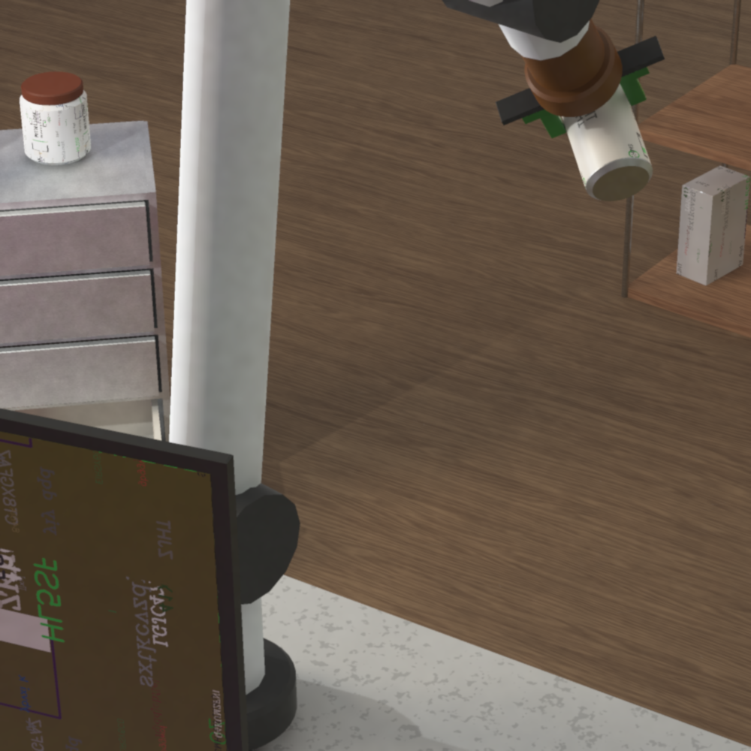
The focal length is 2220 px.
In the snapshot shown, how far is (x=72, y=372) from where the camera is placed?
2.896 metres

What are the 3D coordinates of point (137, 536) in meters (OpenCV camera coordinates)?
(-0.119, 0.080, 1.107)

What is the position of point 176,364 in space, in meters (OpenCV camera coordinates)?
(-0.132, -0.007, 1.476)

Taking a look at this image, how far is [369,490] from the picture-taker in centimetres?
310.6

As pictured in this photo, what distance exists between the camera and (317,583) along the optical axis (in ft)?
9.578

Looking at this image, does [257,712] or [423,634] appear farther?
[423,634]

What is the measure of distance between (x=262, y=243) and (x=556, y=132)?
37.9 centimetres

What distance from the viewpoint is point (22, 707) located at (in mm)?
1199

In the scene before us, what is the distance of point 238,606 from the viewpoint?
111.3cm

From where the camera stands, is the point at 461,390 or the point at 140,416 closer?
the point at 140,416

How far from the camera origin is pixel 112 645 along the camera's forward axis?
115.1 cm

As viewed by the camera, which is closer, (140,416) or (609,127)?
(609,127)

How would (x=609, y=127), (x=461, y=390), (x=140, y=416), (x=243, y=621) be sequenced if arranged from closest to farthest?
(x=243, y=621) → (x=609, y=127) → (x=140, y=416) → (x=461, y=390)

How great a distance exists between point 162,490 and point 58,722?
0.182 metres

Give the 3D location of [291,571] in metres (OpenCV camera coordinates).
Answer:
(-0.112, 0.261, 2.943)

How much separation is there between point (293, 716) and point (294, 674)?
3.1 centimetres

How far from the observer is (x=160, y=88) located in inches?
169.94

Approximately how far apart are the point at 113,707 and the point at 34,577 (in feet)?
0.279

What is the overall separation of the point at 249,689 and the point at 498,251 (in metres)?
2.190

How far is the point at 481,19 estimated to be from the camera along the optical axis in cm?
460.1

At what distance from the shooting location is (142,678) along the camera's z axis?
1155mm

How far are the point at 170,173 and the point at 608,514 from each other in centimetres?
129.2

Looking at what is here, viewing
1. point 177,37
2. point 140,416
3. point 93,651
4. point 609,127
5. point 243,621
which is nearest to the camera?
point 93,651
